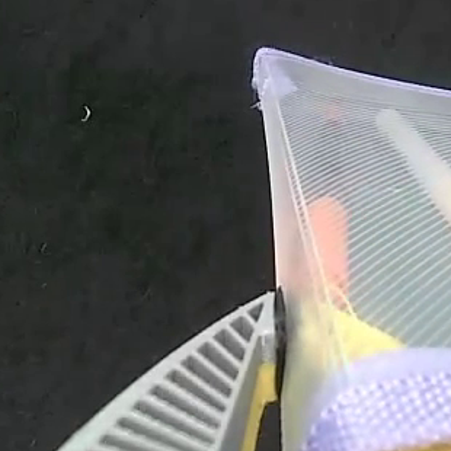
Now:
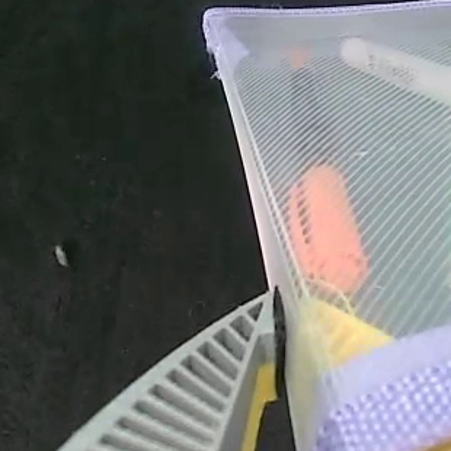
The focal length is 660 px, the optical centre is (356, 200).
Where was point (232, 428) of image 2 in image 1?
on the gripper
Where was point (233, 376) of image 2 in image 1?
on the gripper
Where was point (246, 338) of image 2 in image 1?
on the gripper
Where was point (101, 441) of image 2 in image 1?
on the gripper
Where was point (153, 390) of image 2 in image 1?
on the gripper
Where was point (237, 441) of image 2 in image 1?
on the gripper
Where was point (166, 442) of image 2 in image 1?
on the gripper
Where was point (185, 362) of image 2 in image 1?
on the gripper
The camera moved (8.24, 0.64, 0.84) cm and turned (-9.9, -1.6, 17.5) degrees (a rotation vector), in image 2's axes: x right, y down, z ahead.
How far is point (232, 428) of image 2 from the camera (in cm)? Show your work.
In image 1: it moves with the camera, so can't triangulate
Estimated depth ~ 8.4 cm
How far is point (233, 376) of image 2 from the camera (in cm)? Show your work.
In image 1: it moves with the camera, so can't triangulate
Estimated depth ~ 9.5 cm
